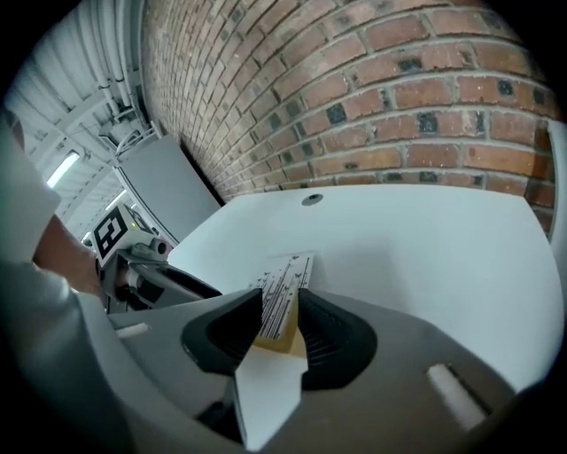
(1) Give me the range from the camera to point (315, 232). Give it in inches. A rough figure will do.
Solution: 9in, roughly.
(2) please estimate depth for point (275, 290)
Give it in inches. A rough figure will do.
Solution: The camera is 6in from point (275, 290).
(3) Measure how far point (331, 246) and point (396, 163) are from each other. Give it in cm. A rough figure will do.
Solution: They're about 23cm apart.
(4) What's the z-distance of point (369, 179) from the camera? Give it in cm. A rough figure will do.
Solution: Looks like 28cm.
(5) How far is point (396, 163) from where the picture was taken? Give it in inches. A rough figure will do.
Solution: It's roughly 8in from the lens.
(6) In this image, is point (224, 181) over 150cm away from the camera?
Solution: No.
